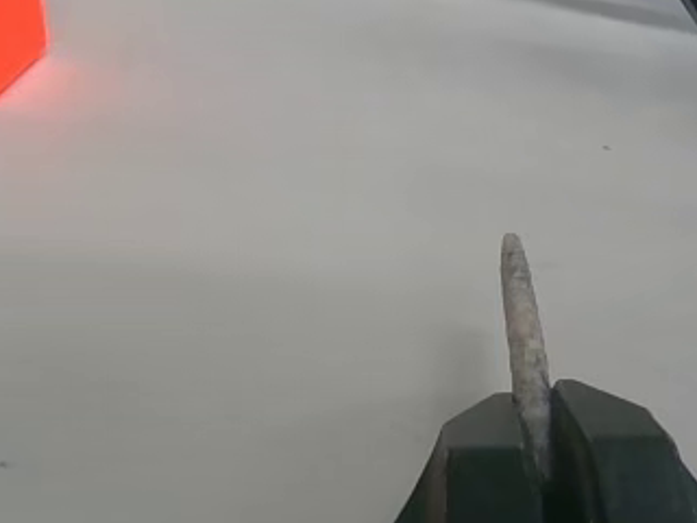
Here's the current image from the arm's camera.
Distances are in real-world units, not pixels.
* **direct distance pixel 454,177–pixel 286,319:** 6cm.
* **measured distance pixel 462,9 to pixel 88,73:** 12cm.
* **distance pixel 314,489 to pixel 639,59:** 19cm.
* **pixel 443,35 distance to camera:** 25cm.
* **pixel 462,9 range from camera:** 27cm.
